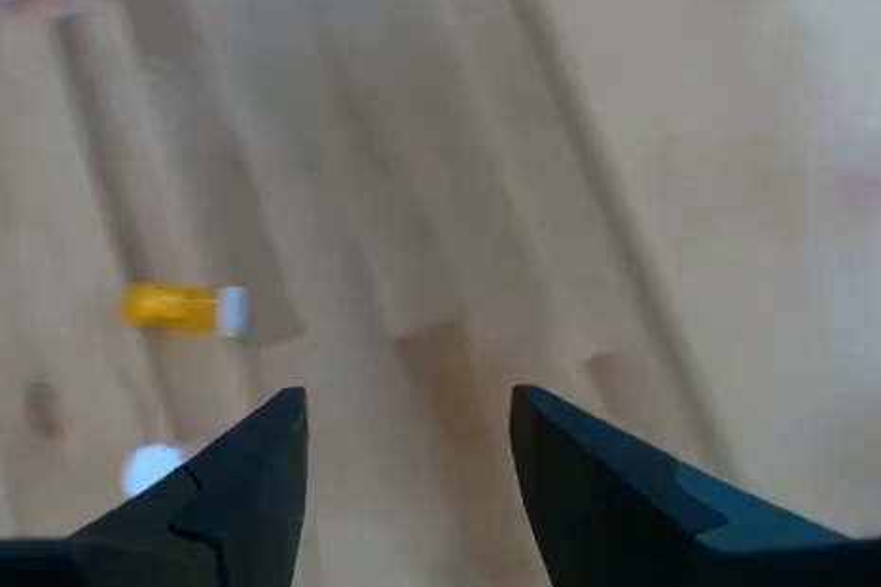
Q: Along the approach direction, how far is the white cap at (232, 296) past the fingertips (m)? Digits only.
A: 0.208
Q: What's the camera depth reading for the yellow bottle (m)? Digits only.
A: 0.328
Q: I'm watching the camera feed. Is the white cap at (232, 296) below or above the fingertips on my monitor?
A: above
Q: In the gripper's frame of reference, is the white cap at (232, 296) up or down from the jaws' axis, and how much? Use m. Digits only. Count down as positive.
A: 0.053
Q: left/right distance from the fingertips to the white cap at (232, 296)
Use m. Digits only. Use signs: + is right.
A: -0.079
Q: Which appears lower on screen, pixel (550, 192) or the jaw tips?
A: the jaw tips
